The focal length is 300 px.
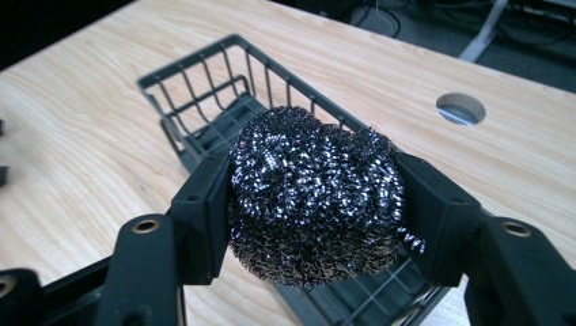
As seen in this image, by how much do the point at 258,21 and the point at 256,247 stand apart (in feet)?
1.431

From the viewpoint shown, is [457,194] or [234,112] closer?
[457,194]

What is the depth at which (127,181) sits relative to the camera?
0.291m

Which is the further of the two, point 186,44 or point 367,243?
point 186,44

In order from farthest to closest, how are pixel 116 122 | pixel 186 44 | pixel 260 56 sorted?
pixel 186 44, pixel 116 122, pixel 260 56

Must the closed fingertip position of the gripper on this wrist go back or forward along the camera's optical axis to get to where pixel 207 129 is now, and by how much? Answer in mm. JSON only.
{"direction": "forward", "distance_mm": 169}

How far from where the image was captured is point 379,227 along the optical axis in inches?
3.26

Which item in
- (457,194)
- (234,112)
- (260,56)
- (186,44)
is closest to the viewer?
(457,194)

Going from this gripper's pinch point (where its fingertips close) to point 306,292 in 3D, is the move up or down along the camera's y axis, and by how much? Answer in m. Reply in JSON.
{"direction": "down", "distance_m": 0.077}

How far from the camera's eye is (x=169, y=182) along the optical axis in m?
0.286

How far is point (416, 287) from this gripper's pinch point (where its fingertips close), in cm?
11.8

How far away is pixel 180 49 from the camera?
42.1 centimetres

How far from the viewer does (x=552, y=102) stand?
0.312m

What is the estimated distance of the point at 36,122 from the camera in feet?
1.157

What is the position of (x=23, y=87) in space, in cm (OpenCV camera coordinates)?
(-35.6, -10.2, 39.6)

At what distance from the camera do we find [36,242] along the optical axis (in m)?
0.260

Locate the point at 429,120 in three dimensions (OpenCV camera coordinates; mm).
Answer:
(150, -45, 309)

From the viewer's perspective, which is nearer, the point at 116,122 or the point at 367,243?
the point at 367,243

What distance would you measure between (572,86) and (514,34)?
37.1 cm

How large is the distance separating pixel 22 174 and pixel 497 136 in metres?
0.488

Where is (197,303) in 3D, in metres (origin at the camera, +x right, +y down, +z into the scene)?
(-0.067, 0.105, 0.220)

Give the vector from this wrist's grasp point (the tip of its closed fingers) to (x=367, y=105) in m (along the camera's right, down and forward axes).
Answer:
(0.080, -0.070, 0.215)

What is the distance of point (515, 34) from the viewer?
1.383 metres

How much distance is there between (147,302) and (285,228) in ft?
0.135

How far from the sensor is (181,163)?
299 millimetres

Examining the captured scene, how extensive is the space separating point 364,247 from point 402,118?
0.259 metres

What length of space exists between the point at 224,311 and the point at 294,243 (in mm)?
165
